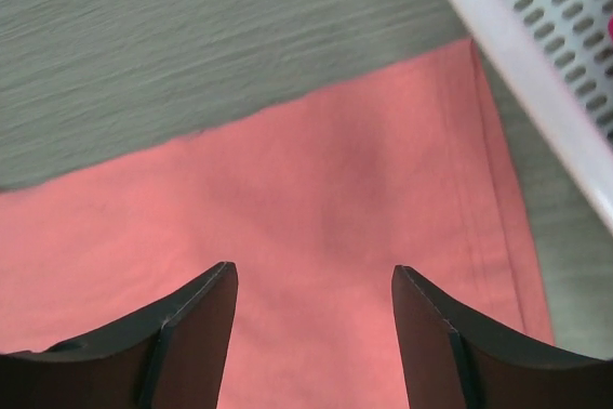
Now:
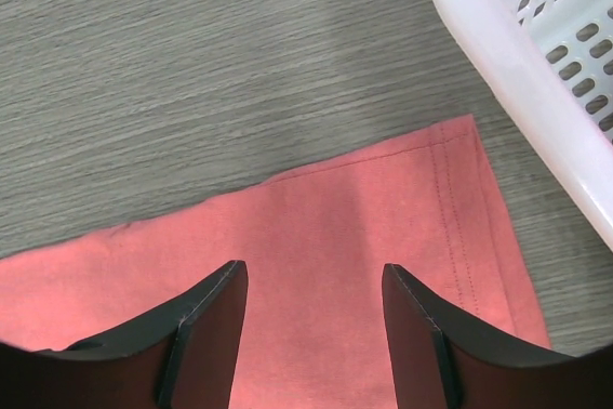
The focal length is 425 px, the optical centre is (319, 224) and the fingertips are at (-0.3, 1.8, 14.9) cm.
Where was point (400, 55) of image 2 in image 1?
out of view
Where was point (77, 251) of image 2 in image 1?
[165, 152]
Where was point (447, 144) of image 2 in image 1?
[451, 66]
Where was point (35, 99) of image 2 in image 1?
[135, 34]
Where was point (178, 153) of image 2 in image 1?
[243, 74]
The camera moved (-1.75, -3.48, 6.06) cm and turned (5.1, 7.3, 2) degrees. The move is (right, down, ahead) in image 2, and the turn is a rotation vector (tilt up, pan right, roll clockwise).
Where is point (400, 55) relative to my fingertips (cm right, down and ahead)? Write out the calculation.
In image 1: out of view, so can't triangulate
Depth by eye ≈ 20.3 cm
Right of the camera = (x - centre x) · depth / focal length = (400 - 319) · 20.3 / 425 = 3.9 cm
Down from the camera = (y - centre y) · depth / focal length = (55 - 224) · 20.3 / 425 = -8.1 cm
From the fingertips = (right, down, depth) - fingertips = (3.9, -8.1, 20.3) - (-0.3, 1.8, 14.9) = (4.2, -9.9, 5.4) cm
Is that point where the fingertips would close? no
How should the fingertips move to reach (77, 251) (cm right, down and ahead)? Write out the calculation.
In image 1: (165, 152)
Lens distortion: small
Without the rotation = (165, 152) rotated by (-5.1, -7.3, -2) degrees = (101, 194)
Disparity in y = 194 - 251 = -57 px
Pixels from centre = 194 - 224 = -30 px
Depth = (focal length · move down - pixels from centre · move ahead) / disparity = (425 · (-3.48) - (-30) · 6.06) / (-57) = (-1479 - (-181.8)) / (-57) = -1297.2 / (-57) = 22.8 cm
Right of the camera = (x - centre x) · depth / focal length = (77 - 319) · 22.8 / 425 = -13.0 cm
Down from the camera = (y - centre y) · depth / focal length = (251 - 224) · 22.8 / 425 = 1.4 cm
From the fingertips = (right, down, depth) - fingertips = (-13.0, 1.4, 22.8) - (-0.3, 1.8, 14.9) = (-12.7, -0.4, 7.9) cm
Is that point where the fingertips would close? no
